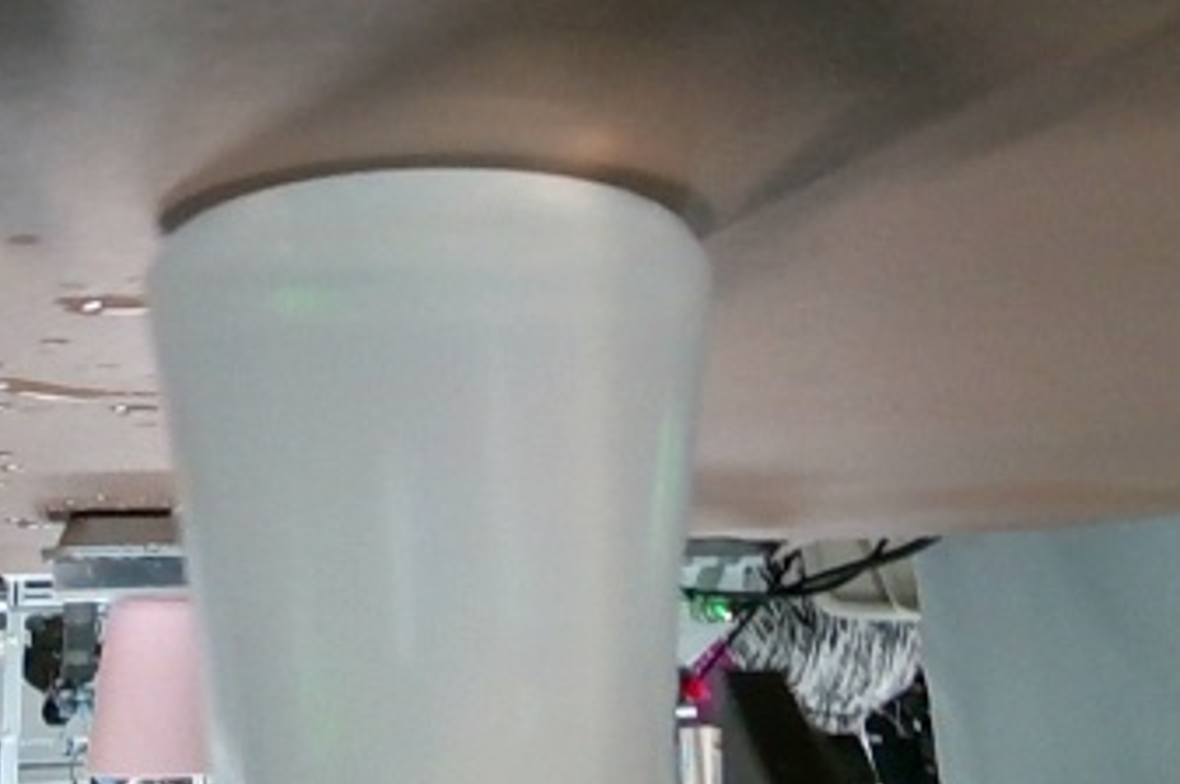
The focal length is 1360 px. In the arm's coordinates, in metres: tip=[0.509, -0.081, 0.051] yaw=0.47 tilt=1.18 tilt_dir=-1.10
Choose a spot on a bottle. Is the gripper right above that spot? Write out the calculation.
Bottle: pixel (425, 547)
Spot straight below the gripper: (345, 248)
Gap right in the picture ≈ 0.010 m
Gap up in the picture ≈ 0.026 m (measured in the arm's xy plane; from this camera angle, the point appears below the landing spot)
Picture right, in the arm's axes = (cos(yaw), sin(yaw)) = (cos(0.47), sin(0.47)) = (0.892, 0.453)
Picture up, in the arm's axes = (-sin(yaw), cos(yaw)) = (-0.453, 0.892)
Move = gap right × picture right + gap up × picture up = 0.010 × (0.892, 0.453) + 0.026 × (-0.453, 0.892) = (-0.003, 0.028) m
Goal = tip + move = (0.509, -0.081) + (-0.003, 0.028) = (0.506, -0.053) m
Length of the move = √((-0.003)² + 0.028²) = 0.028 m
Lined up (within 0.02 m)? 0.028 ≥ 0.02, so no
